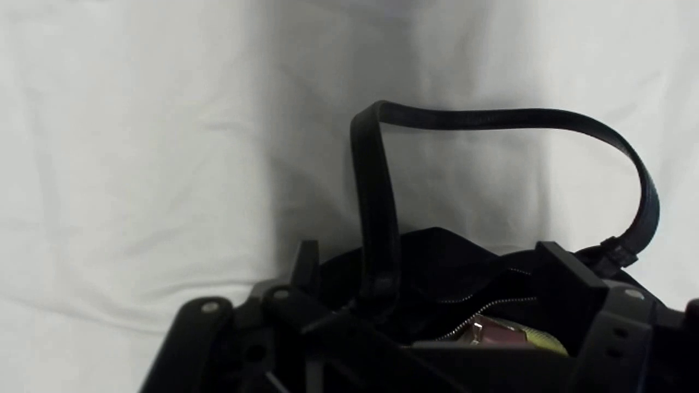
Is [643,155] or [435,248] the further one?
[643,155]

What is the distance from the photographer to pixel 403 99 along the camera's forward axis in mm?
322

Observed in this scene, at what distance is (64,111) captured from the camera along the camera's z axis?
0.297 m

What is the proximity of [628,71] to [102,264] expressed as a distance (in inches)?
17.97

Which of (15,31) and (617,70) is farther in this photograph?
(617,70)

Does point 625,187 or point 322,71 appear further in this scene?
point 625,187

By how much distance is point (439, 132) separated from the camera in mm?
329

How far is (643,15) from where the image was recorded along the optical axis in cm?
32.9

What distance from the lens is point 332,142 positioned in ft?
1.053

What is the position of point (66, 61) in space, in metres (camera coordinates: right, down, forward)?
(-0.207, -0.100, 0.292)

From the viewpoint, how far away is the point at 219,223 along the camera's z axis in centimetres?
32.1

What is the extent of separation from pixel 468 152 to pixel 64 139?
314 millimetres

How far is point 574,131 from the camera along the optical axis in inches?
13.37

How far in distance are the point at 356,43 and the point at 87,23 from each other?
196mm

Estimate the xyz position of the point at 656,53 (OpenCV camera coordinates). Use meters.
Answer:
(0.255, -0.122, 0.335)

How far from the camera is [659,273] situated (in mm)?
367

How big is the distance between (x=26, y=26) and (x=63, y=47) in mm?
27

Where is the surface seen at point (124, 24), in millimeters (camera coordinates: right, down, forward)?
(-165, -127, 292)

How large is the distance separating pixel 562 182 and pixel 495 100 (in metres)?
0.093

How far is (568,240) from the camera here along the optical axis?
354 millimetres

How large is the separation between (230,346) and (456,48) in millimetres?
289
